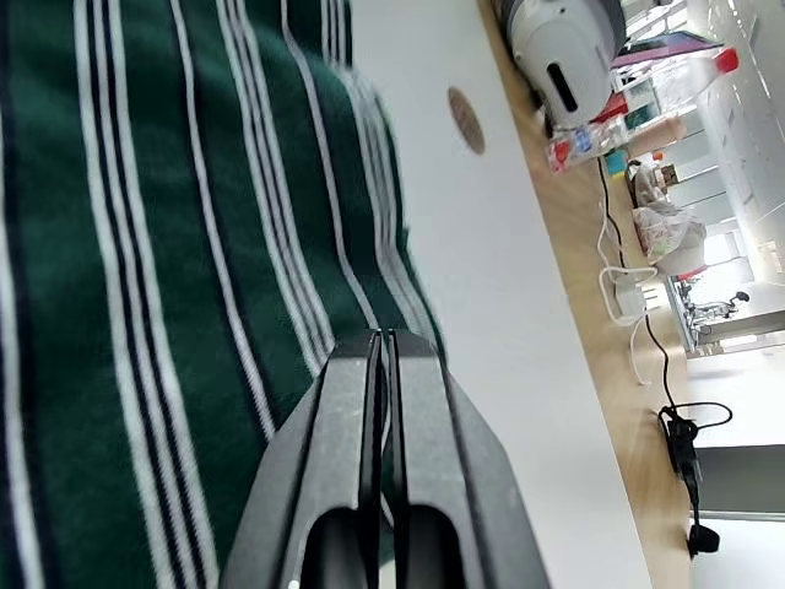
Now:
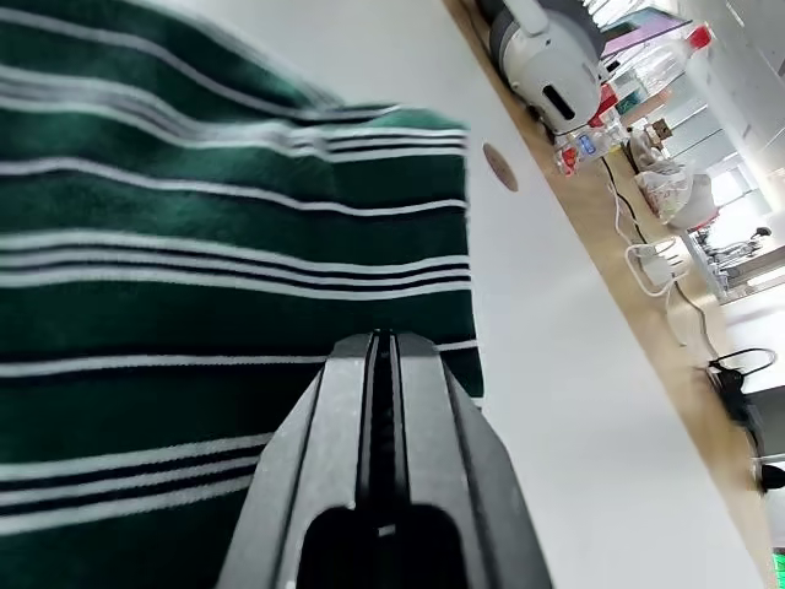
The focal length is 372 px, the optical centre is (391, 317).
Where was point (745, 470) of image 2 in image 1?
[678, 527]
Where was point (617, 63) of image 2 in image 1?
[637, 77]
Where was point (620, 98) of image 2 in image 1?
[631, 109]
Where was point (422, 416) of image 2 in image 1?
on the gripper
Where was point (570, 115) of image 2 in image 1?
[573, 107]
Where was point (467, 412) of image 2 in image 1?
on the gripper
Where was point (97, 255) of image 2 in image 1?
out of view
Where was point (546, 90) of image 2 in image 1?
[551, 68]
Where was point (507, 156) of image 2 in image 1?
[480, 116]
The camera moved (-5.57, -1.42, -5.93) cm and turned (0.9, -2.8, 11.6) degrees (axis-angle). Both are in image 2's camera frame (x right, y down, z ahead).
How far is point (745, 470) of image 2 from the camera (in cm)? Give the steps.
Match in image 1: (678, 527)
Lens distortion: small
Corrected for the turn = (678, 527) rotated by (-0.9, 2.8, -11.6) degrees = (750, 477)
Shift in y = 477 − 470 = 7 px, too small to triangulate
Depth by eye ≈ 50.4 cm
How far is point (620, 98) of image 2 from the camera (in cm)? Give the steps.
Match in image 1: (631, 109)
Lens distortion: small
Corrected for the turn = (631, 109) rotated by (-0.9, 2.8, -11.6) degrees = (607, 64)
Shift in y = 64 − 98 = -34 px
Pixels from centre = 64 − 317 = -253 px
Depth = (focal length × move down − pixels from centre × move ahead) / shift = (372 × (-1.42) − (-253) × (-5.93)) / (-34) = (-528.24 − 1500.29) / (-34) = -2028.53 / (-34) = 59.7 cm
